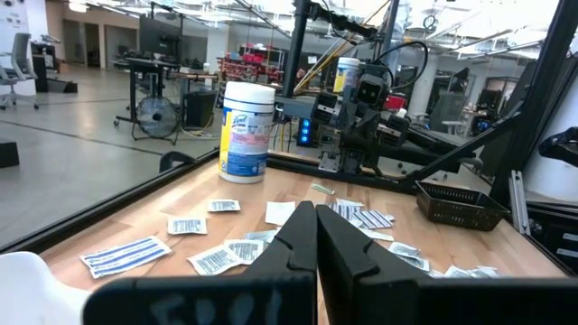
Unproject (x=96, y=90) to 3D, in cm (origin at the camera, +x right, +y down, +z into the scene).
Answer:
(-260.5, -99.4, 386.5)

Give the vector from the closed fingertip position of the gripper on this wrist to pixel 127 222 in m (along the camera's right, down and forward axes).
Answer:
(-0.211, 0.051, 0.246)

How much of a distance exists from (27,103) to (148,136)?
163.1cm

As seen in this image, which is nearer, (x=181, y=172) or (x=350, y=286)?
(x=350, y=286)

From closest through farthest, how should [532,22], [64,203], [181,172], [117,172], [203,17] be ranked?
1. [181,172]
2. [64,203]
3. [117,172]
4. [532,22]
5. [203,17]

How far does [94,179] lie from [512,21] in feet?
13.705

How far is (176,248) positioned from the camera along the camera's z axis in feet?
1.061

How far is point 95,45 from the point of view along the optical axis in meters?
4.200

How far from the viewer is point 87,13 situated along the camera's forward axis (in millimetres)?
4034

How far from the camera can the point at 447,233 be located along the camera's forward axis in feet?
1.414

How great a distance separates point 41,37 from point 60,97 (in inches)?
37.62

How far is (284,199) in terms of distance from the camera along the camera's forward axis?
1.480ft

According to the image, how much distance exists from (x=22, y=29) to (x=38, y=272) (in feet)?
15.612

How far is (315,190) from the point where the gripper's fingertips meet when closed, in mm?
384

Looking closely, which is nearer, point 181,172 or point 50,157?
point 181,172

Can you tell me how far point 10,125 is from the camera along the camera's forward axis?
104.63 inches

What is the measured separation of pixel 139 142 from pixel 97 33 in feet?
8.609

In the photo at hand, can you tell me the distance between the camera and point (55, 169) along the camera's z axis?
2045 mm

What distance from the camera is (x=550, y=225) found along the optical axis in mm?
603

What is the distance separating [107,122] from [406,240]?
339.8cm

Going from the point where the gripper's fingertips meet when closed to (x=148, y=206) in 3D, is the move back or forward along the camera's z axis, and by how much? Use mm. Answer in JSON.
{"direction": "forward", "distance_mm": 282}

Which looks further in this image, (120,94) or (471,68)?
(120,94)

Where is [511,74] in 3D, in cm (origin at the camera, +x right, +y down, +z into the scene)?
(243.4, -100.4, 320.0)

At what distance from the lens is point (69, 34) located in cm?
415.5

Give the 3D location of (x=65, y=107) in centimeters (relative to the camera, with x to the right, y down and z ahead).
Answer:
(-255.1, -64.8, 326.7)

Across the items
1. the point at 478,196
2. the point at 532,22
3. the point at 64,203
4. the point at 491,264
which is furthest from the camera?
the point at 532,22

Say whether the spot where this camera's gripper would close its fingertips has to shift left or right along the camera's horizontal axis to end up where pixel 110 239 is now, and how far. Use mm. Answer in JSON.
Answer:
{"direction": "left", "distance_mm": 211}
